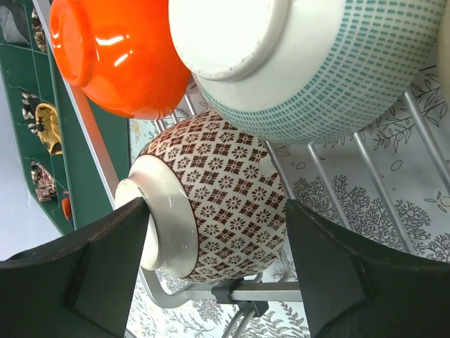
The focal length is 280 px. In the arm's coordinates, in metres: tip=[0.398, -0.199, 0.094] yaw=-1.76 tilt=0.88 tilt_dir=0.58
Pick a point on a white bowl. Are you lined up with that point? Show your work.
White bowl: at (294, 70)
Where the gripper would land if lowered vertically: (216, 204)
Offset right in the image ≈ 0.046 m
Offset up in the image ≈ 0.066 m
Image right, in the arm's axes = (cos(yaw), sin(yaw)) = (cos(-1.76), sin(-1.76)) = (-0.188, -0.982)
Image up, in the arm's axes = (-sin(yaw), cos(yaw)) = (0.982, -0.188)
Move = offset right × image right + offset up × image up = 0.046 × (-0.188, -0.982) + 0.066 × (0.982, -0.188) = (0.056, -0.058) m
New position = tip + move = (0.398, -0.199) + (0.056, -0.058) = (0.454, -0.257) m
Length of the move = √(0.056² + (-0.058)²) = 0.081 m
Lined up (within 0.02 m)? 0.081 ≥ 0.02, so no
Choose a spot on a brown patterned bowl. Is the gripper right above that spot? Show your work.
Brown patterned bowl: at (205, 176)
Where the gripper would land if lowered vertically: (216, 204)
Offset right in the image ≈ 0.002 m
Offset up in the image ≈ 0.019 m
Image right, in the arm's axes = (cos(yaw), sin(yaw)) = (cos(-1.76), sin(-1.76)) = (-0.188, -0.982)
Image up, in the arm's axes = (-sin(yaw), cos(yaw)) = (0.982, -0.188)
Move = offset right × image right + offset up × image up = 0.002 × (-0.188, -0.982) + 0.019 × (0.982, -0.188) = (0.018, -0.006) m
New position = tip + move = (0.398, -0.199) + (0.018, -0.006) = (0.416, -0.205) m
Length of the move = √(0.018² + (-0.006)²) = 0.019 m
Lined up (within 0.02 m)? 0.019 < 0.02, so yes
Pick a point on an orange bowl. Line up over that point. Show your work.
Orange bowl: at (114, 52)
Where the gripper would land if lowered vertically: (216, 204)
Offset right in the image ≈ -0.068 m
Offset up in the image ≈ 0.081 m
Image right, in the arm's axes = (cos(yaw), sin(yaw)) = (cos(-1.76), sin(-1.76)) = (-0.188, -0.982)
Image up, in the arm's axes = (-sin(yaw), cos(yaw)) = (0.982, -0.188)
Move = offset right × image right + offset up × image up = -0.068 × (-0.188, -0.982) + 0.081 × (0.982, -0.188) = (0.092, 0.052) m
New position = tip + move = (0.398, -0.199) + (0.092, 0.052) = (0.490, -0.147) m
Length of the move = √(0.092² + 0.052²) = 0.106 m
Lined up to begin with (within 0.02 m)? 0.106 ≥ 0.02, so no
